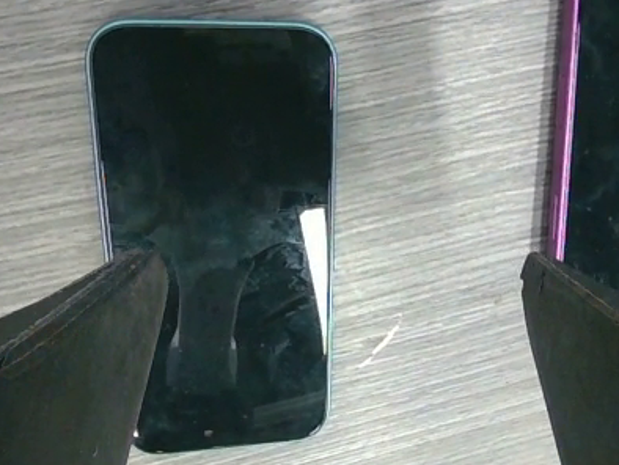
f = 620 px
When you look at this photo, can you tell me which of the two, the surface at column 544, row 280 or the surface at column 73, row 222, is positioned farther away from the camera that took it?
the surface at column 73, row 222
I want to know how far the surface at column 27, row 63 is from the camera. In cm, please.
17.8 cm
distance from camera to the surface at column 486, row 297? In cm, please.
22.8 cm
Given the surface at column 517, row 313 and the surface at column 175, row 54, return the one closer to the camera.
the surface at column 175, row 54
Length of the straight line joining the surface at column 175, row 54 and the surface at column 486, row 297? In cm, please.
13.9 cm
is the camera less than 10 cm away from the surface at column 316, row 275
(yes/no)
no
